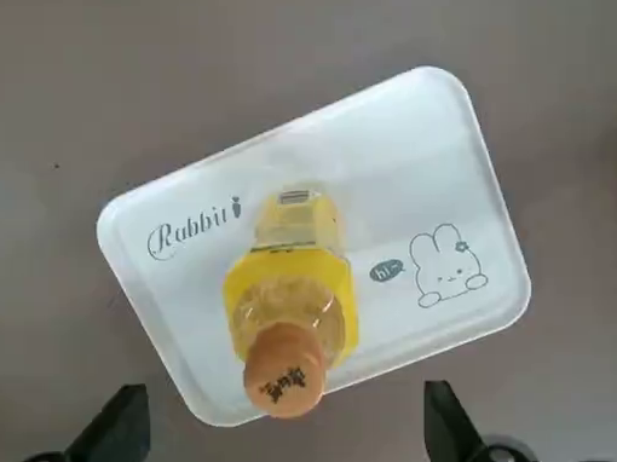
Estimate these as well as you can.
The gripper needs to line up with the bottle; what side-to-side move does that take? 0.1 inches left or so.
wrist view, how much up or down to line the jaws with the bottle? Nudge it 0.8 inches up.
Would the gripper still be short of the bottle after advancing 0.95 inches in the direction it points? yes
